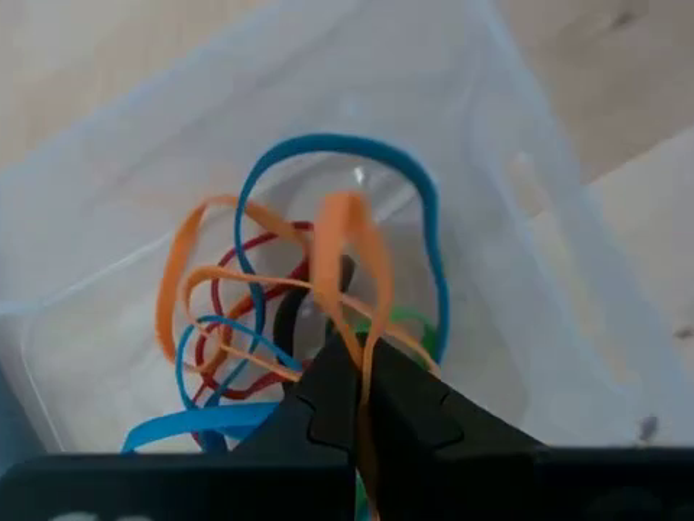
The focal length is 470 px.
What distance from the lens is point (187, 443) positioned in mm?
171

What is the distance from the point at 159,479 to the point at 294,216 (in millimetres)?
143

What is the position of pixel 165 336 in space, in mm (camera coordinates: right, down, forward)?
(-67, 28, 167)

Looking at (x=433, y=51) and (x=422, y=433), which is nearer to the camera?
(x=422, y=433)

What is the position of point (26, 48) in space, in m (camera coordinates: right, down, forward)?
(-0.132, -0.088, 0.181)

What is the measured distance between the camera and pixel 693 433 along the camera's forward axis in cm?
16.3

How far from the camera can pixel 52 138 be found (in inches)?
7.11

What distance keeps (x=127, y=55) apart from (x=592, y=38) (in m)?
0.169

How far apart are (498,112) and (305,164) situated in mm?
69

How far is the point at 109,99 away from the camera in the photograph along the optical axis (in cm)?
17.8

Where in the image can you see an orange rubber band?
[344,238]

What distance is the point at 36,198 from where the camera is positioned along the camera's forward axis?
18.1cm

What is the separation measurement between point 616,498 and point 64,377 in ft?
0.658

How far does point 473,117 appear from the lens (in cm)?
16.7

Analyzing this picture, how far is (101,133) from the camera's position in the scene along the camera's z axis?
17.9cm

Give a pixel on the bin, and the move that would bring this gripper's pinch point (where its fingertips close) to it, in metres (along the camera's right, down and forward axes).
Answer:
(534, 217), offset (0.063, -0.035, 0.057)

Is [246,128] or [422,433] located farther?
[246,128]

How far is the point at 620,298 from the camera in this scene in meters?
0.165
